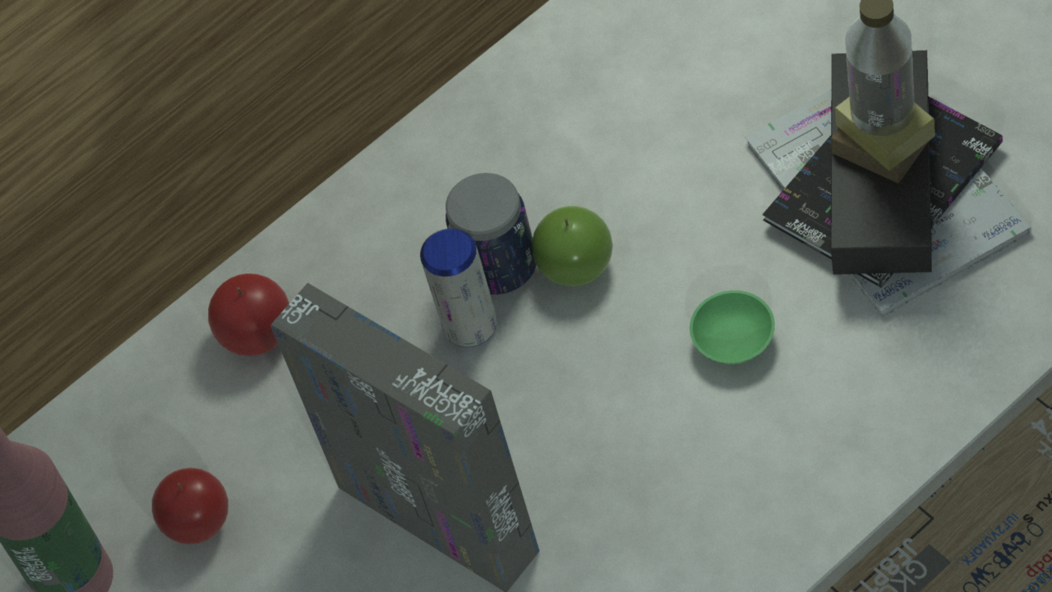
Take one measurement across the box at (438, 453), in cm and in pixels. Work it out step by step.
Actual size ≈ 25.4 cm
Opposite edges: (284, 357), (526, 508)
Apparent size = √((526 − 284)² + (508 − 357)²) = 285 px
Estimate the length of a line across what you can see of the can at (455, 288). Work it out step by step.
Actual size ≈ 5.3 cm
Opposite edges: (432, 296), (485, 279)
Apparent size = √((485 − 432)² + (296 − 279)²) = 56 px
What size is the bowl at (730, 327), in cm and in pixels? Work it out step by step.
Actual size ≈ 7.9 cm
Opposite edges: (690, 327), (774, 327)
Apparent size = 774 − 690 = 84 px
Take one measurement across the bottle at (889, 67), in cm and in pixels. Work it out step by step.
Actual size ≈ 5.8 cm
Opposite edges: (848, 69), (912, 66)
Apparent size = √((912 − 848)² + (69 − 66)²) = 64 px
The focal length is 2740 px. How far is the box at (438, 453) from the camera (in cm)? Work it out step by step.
Distance = focal length × actual size ÷ apparent size = 2740 × 25.4 ÷ 285 = 244.2 cm
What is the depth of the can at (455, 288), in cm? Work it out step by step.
Distance = focal length × actual size ÷ apparent size = 2740 × 5.3 ÷ 56 = 259.3 cm
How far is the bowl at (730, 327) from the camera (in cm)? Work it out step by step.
Distance = focal length × actual size ÷ apparent size = 2740 × 7.9 ÷ 84 = 257.7 cm
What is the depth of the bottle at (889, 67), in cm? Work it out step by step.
Distance = focal length × actual size ÷ apparent size = 2740 × 5.8 ÷ 64 = 248.3 cm
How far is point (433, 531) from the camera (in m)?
2.476
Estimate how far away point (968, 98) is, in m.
2.701
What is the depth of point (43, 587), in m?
2.487
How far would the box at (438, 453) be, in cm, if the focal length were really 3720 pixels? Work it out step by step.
Distance = focal length × actual size ÷ apparent size = 3720 × 25.4 ÷ 285 = 331.5 cm
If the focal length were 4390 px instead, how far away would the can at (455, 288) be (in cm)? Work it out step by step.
Distance = focal length × actual size ÷ apparent size = 4390 × 5.3 ÷ 56 = 415.5 cm
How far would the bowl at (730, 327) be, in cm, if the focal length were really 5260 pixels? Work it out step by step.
Distance = focal length × actual size ÷ apparent size = 5260 × 7.9 ÷ 84 = 494.7 cm
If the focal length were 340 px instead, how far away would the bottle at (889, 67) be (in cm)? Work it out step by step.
Distance = focal length × actual size ÷ apparent size = 340 × 5.8 ÷ 64 = 30.8 cm
